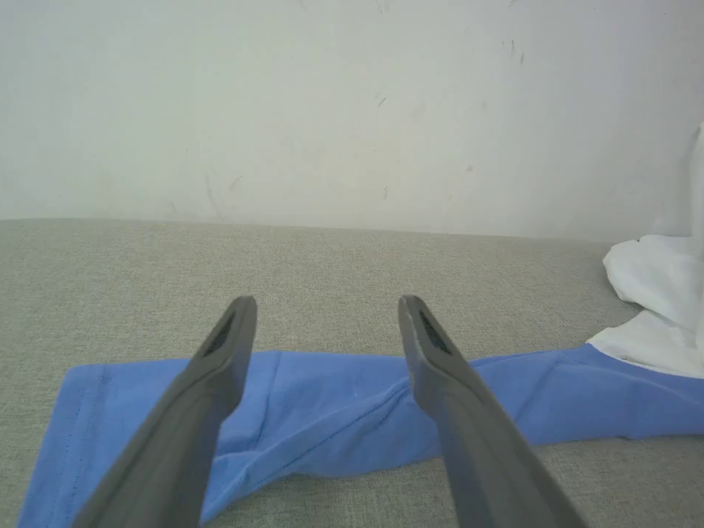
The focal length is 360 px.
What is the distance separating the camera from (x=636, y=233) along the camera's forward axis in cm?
67.6

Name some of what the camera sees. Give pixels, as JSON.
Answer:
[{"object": "blue cloth", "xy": [328, 410]}]

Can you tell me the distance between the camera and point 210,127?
0.48 metres

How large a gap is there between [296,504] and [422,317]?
12.0cm

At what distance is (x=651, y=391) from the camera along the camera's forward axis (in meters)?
0.21

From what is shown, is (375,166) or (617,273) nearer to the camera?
(617,273)

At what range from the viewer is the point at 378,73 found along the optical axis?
18.34 inches

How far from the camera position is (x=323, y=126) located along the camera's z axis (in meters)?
0.50

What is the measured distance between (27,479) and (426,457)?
185mm

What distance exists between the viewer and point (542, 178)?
0.59 m

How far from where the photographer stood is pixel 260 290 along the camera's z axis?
0.28m

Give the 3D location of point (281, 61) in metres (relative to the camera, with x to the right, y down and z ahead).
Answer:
(-0.089, -0.255, 0.443)

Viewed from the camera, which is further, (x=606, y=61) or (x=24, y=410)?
(x=606, y=61)

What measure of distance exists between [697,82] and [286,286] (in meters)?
0.68

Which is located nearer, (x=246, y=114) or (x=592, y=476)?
(x=592, y=476)

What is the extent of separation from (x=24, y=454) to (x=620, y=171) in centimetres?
78.3

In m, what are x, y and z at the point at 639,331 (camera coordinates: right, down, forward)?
(0.220, 0.052, 0.279)

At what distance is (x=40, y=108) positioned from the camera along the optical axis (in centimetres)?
43.3
